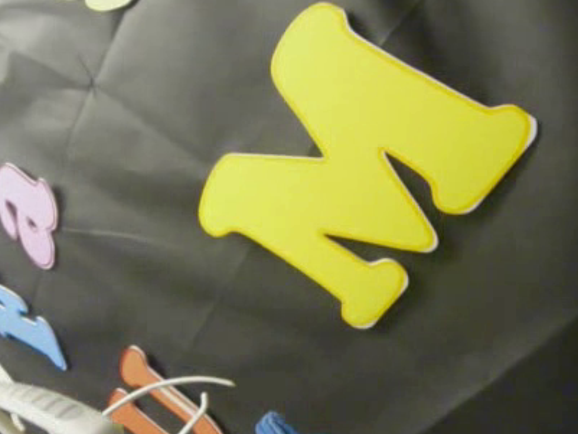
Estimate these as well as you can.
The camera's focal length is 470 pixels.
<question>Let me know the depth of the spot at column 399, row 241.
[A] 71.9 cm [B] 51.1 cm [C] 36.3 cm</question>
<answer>B</answer>
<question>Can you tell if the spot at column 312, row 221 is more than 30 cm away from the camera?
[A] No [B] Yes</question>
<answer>B</answer>
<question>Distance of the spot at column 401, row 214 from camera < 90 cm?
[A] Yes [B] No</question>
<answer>A</answer>
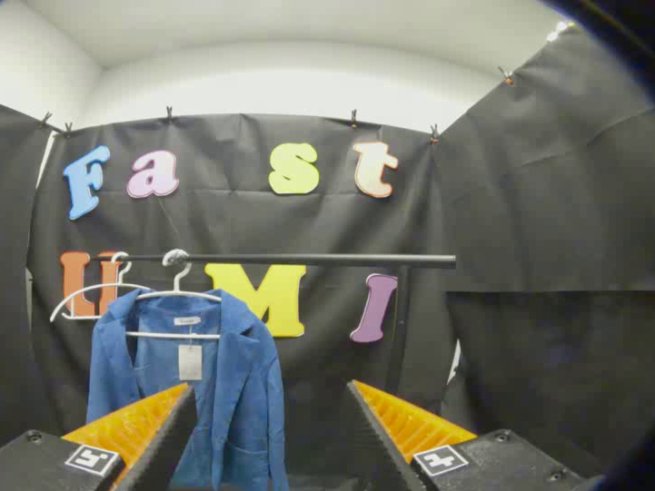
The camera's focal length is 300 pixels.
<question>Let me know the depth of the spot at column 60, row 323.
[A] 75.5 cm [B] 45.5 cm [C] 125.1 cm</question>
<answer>A</answer>
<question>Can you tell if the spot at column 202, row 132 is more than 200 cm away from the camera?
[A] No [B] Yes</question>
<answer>A</answer>
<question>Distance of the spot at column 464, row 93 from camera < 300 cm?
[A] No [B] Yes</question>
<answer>B</answer>
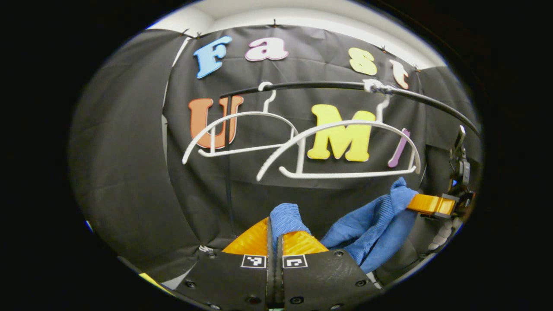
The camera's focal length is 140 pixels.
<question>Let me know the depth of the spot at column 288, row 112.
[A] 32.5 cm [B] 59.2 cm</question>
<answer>B</answer>
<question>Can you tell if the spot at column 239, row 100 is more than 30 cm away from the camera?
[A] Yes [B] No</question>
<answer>A</answer>
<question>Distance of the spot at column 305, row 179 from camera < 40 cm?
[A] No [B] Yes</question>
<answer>A</answer>
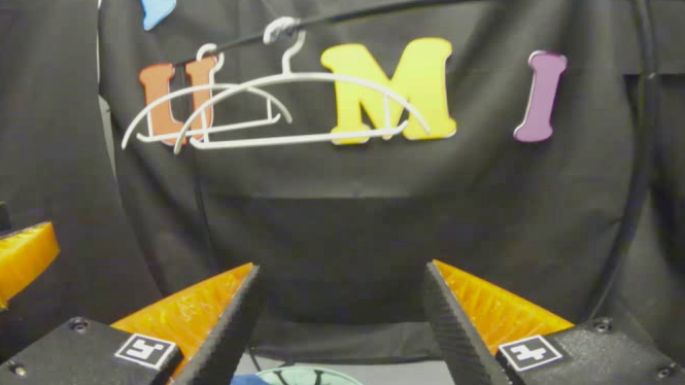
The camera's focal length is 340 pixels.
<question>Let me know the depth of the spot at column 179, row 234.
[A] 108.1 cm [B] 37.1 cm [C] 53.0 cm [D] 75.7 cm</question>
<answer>A</answer>
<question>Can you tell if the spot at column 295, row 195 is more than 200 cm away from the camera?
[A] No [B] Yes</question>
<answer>A</answer>
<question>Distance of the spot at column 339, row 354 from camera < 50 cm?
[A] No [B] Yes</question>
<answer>A</answer>
